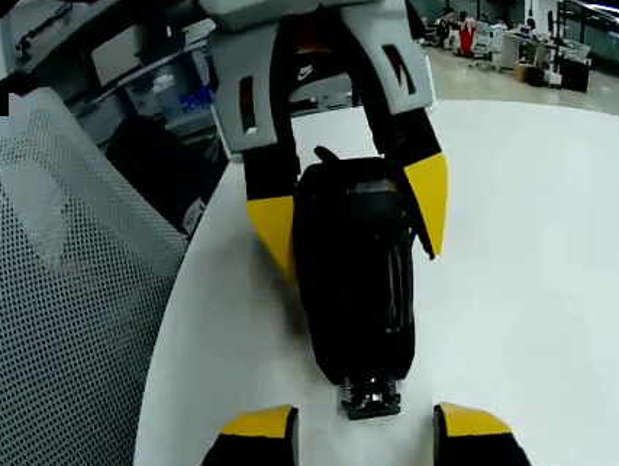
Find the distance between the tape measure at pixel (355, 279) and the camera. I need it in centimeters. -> Close to 10.6cm.
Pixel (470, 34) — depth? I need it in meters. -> 3.744m, roughly.
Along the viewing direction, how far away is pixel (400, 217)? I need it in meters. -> Approximately 0.108m.
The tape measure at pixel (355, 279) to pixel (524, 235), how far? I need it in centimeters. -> Roughly 16.3cm in a straight line.
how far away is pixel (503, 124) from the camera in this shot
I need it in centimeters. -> 34.9cm, roughly.
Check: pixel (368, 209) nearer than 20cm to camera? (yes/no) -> Yes
